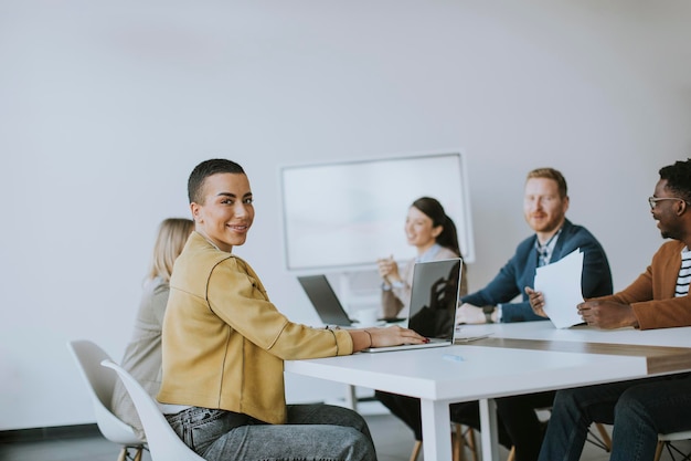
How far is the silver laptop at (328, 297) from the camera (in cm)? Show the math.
Edge pixels: (309, 275), (340, 326)
Physical size ≈ 27.0 cm
Size in the image = √((340 − 309)² + (326 − 275)²) = 60 px
Focal length ≈ 800 px
Distance = focal length × physical size / size in the image = 800 × 27.0 / 60 = 360.0 cm
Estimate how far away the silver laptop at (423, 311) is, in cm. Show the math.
Edge pixels: (366, 351), (462, 260)
Physical size ≈ 39.6 cm
Size in the image = √((462 − 366)² + (351 − 260)²) = 132 px
Distance = focal length × physical size / size in the image = 800 × 39.6 / 132 = 240.0 cm
